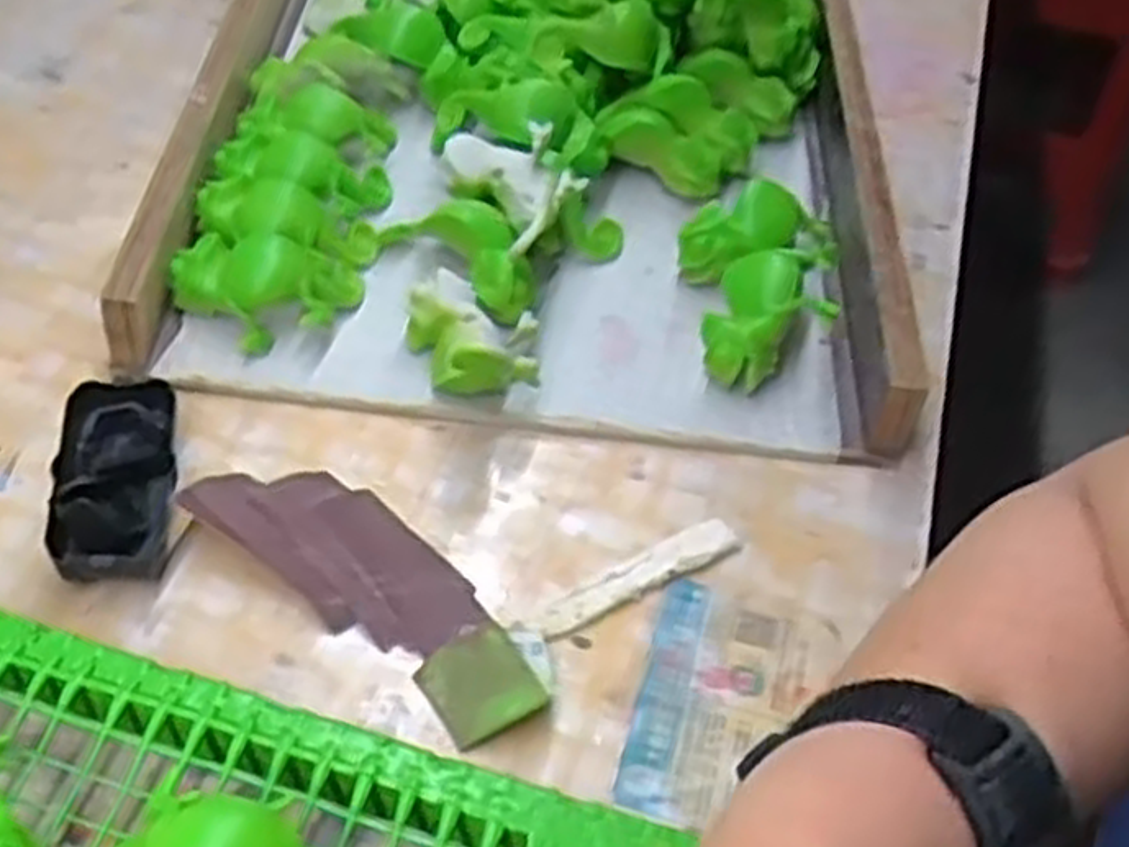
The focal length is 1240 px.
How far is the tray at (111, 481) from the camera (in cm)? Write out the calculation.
Edge pixels: (122, 384), (104, 580)
Actual size ≈ 9.0 cm
Apparent size = √((122 - 104)² + (580 - 384)²) = 197 px
Depth = focal length · actual size / apparent size = 1240 · 9.0 / 197 = 56.6 cm
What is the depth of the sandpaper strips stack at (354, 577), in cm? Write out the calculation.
Edge pixels: (213, 476), (430, 656)
Actual size ≈ 12.6 cm
Apparent size = √((430 - 213)² + (656 - 476)²) = 282 px
Depth = focal length · actual size / apparent size = 1240 · 12.6 / 282 = 55.4 cm
